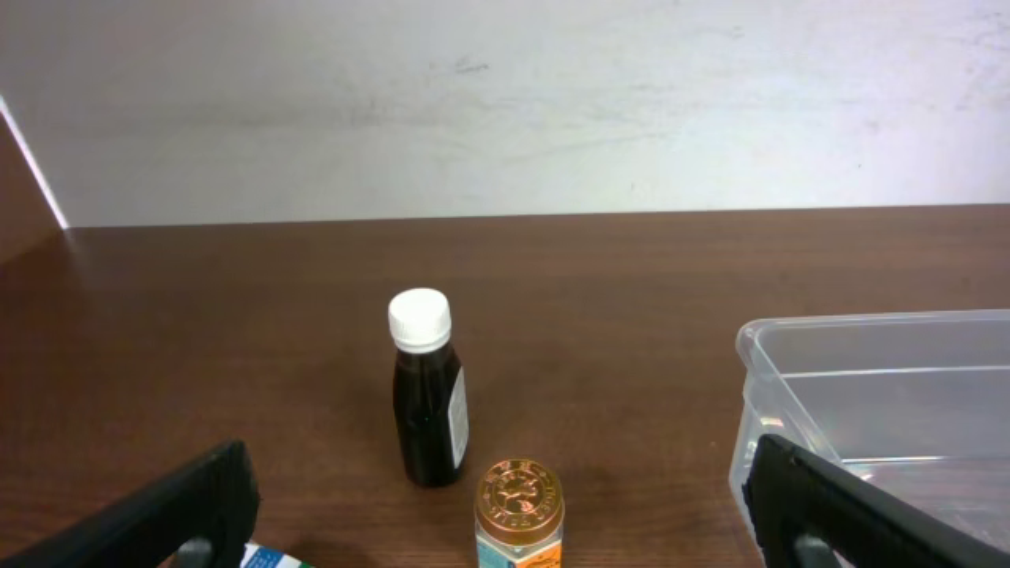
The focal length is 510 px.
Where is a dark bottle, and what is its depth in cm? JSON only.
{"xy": [430, 388], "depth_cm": 25.8}
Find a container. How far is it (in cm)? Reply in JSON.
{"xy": [521, 497], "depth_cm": 22.6}
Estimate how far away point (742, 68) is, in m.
0.537
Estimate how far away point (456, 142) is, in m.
0.574
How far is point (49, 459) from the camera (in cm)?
31.7
